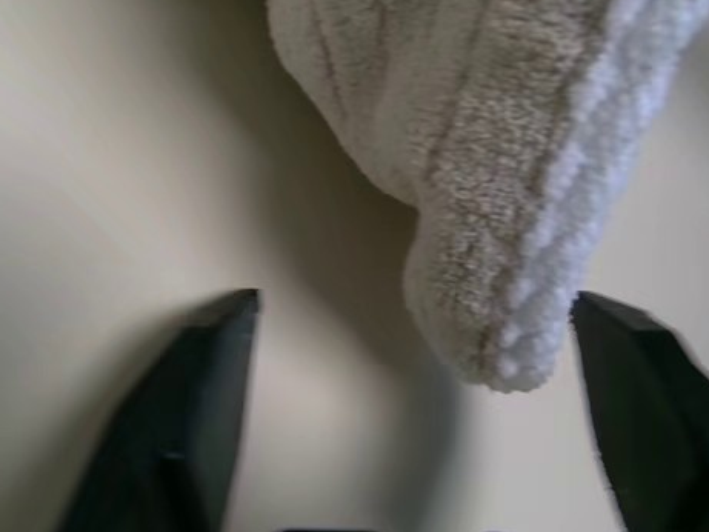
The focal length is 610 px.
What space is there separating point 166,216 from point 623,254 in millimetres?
158

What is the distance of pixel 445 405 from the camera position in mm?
150

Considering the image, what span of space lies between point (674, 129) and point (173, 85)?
22.2 cm

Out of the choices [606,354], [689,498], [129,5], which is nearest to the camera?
[689,498]

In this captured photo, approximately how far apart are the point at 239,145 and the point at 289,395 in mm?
61

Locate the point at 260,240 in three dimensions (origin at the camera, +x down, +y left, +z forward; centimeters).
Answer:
(-0.6, 2.1, 13.9)

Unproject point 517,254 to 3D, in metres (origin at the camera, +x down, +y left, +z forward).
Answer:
(-0.002, -0.029, 0.107)

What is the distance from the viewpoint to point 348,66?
12.7cm

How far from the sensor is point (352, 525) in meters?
0.128

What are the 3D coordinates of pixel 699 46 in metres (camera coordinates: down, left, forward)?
(-0.117, -0.184, 0.317)

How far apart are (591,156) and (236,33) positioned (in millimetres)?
105

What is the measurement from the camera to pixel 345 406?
135mm

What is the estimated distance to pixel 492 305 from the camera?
4.43 inches

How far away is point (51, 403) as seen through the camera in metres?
0.107

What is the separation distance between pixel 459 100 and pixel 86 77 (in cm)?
8.8

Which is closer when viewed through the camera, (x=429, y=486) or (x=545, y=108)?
(x=545, y=108)

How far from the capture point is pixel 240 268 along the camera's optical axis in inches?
5.24

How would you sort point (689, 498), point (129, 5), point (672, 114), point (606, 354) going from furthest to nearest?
1. point (672, 114)
2. point (129, 5)
3. point (606, 354)
4. point (689, 498)

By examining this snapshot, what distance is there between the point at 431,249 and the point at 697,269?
0.162 metres

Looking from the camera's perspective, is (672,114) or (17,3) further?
(672,114)

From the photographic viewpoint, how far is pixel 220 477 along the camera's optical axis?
97mm

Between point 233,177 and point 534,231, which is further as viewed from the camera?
point 233,177

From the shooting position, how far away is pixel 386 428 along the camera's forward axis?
140mm
